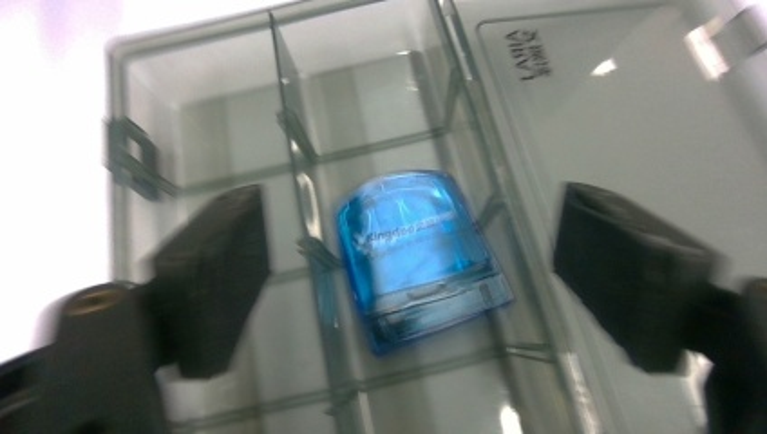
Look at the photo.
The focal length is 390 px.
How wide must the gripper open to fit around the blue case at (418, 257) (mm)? 51 mm
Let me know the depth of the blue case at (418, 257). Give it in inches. 5.5 in
